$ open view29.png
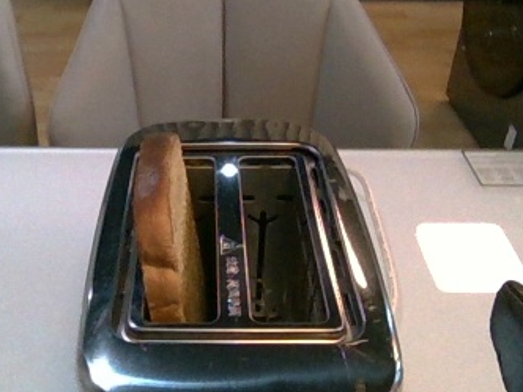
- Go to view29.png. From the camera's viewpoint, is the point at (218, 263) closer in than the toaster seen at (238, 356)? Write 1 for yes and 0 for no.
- 0
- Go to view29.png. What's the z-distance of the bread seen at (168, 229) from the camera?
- 29.7 cm.
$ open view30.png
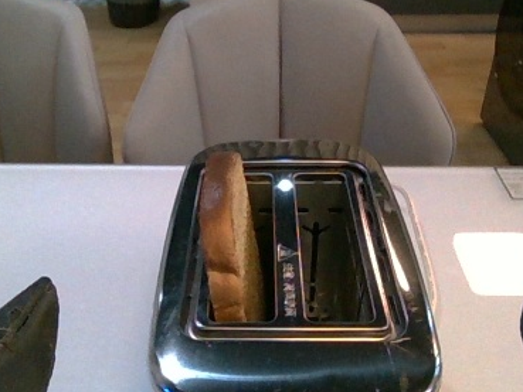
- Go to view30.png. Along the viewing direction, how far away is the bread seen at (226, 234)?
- 29.7 cm.
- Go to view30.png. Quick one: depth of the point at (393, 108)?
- 86.7 cm.
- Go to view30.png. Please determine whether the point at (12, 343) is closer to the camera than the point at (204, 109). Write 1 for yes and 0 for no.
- 1
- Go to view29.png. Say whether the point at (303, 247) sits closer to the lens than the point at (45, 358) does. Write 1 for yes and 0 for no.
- 1
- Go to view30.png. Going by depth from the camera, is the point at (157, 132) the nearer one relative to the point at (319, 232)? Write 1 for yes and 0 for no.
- 0
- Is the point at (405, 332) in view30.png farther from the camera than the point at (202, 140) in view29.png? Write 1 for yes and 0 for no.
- 0
